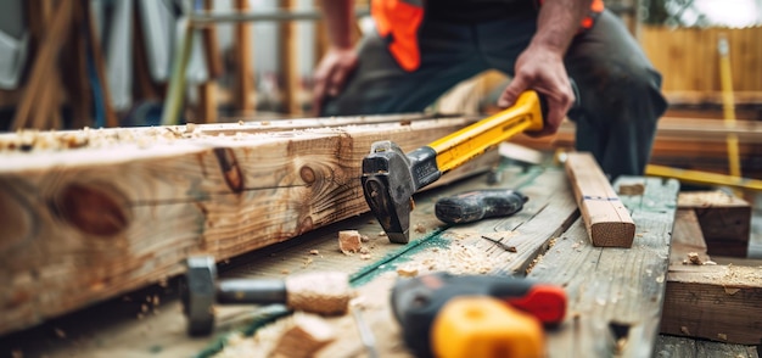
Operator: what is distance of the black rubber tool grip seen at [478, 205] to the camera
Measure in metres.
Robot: 1.314 metres, roughly.
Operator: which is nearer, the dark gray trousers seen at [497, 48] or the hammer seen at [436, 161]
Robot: the hammer
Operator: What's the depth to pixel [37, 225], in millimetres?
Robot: Pixel [37, 225] sits about 896 millimetres away.
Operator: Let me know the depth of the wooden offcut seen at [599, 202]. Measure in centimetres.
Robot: Looks like 132.6 centimetres.
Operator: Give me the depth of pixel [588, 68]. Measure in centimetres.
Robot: Roughly 179.8 centimetres from the viewpoint.
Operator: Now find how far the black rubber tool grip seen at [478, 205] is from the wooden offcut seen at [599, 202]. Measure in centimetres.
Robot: About 16.5 centimetres apart.
